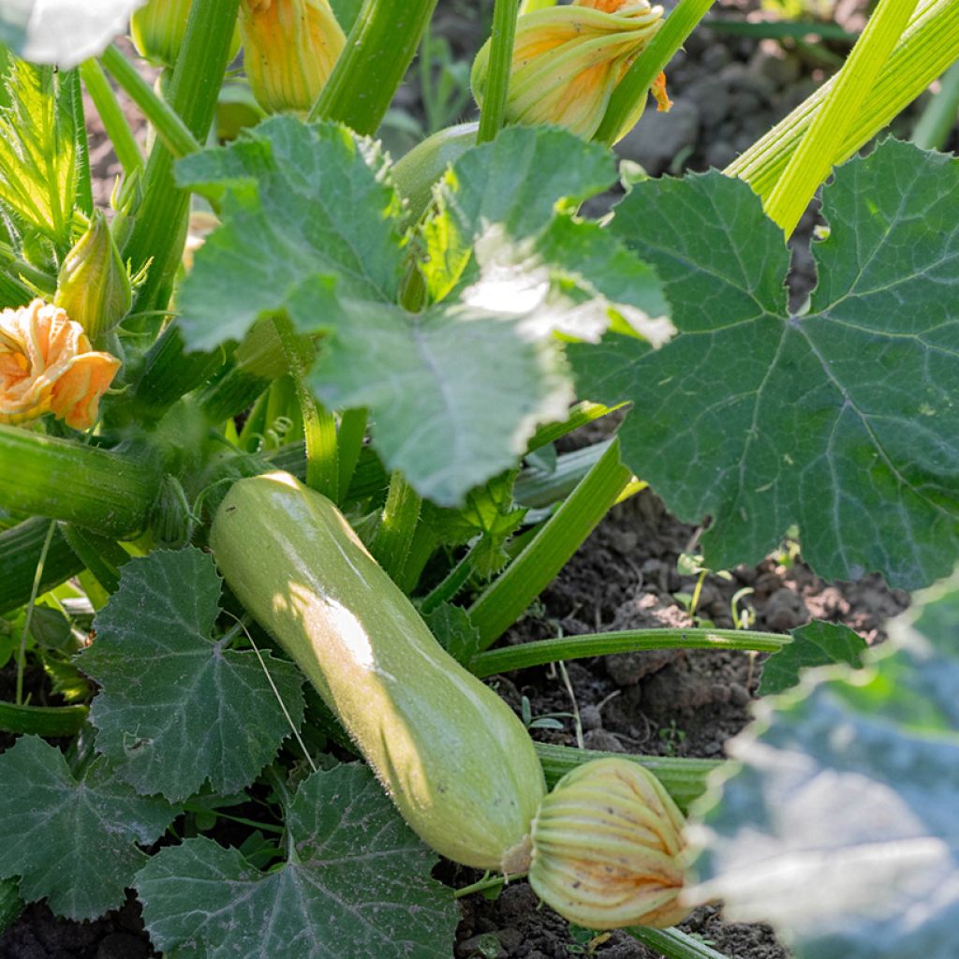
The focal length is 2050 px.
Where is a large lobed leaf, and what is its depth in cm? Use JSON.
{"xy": [472, 317], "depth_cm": 68.0}
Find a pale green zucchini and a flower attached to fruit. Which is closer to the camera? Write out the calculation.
Pale green zucchini: pixel (383, 671), depth ≈ 77.9 cm
Flower attached to fruit: pixel (610, 848), depth ≈ 70.0 cm
Compare the depths: 70.0 < 77.9
Answer: flower attached to fruit
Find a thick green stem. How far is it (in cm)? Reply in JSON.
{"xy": [620, 646], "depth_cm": 88.5}
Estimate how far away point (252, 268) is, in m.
0.678
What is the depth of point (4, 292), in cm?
86.1
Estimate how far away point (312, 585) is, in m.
0.811
